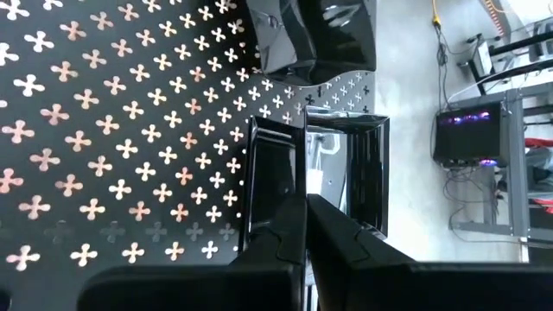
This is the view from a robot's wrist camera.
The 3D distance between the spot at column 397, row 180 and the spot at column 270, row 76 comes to 2.084 m.
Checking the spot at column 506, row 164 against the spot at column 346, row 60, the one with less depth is the spot at column 346, row 60.
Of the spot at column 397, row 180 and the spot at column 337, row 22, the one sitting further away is the spot at column 397, row 180.
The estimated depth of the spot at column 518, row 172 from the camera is 2.219 m.
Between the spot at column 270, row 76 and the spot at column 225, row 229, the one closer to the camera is the spot at column 225, row 229.
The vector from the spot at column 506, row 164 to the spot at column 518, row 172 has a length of 0.116 m.
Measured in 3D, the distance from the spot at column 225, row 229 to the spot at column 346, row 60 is 0.115 m.
